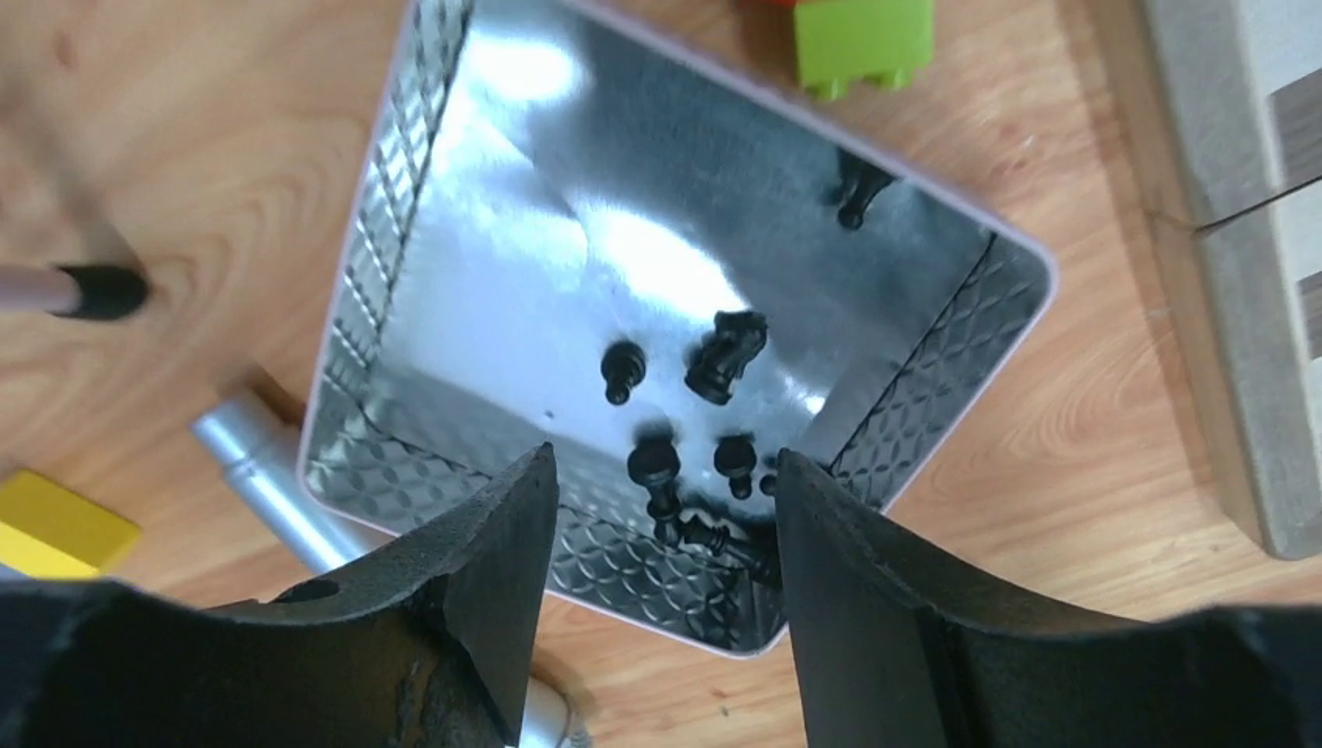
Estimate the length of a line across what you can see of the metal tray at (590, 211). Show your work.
Real size ~ 17.6 cm
Edges: (356, 217), (944, 435)
Size in pixels = sqrt((944 - 356)**2 + (435 - 217)**2) = 627 px
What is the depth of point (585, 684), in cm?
33.2
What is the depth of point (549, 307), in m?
0.231
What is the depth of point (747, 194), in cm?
20.8
